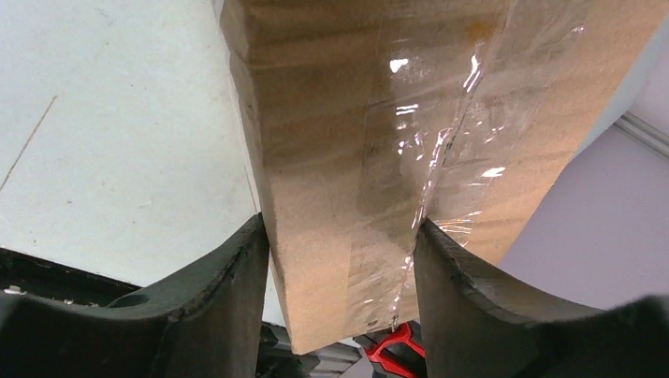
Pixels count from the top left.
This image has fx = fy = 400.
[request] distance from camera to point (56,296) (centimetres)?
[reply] 22.9 centimetres.
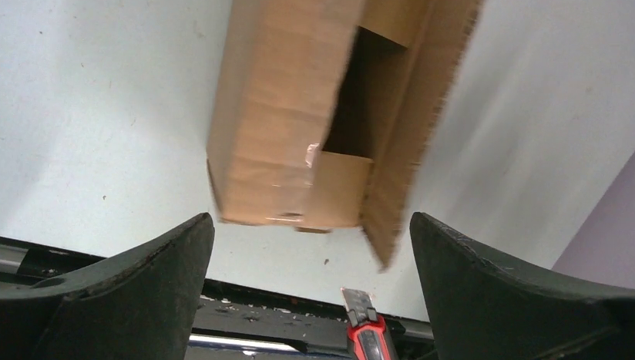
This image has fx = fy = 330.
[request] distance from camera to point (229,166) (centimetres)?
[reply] 17.6 centimetres.
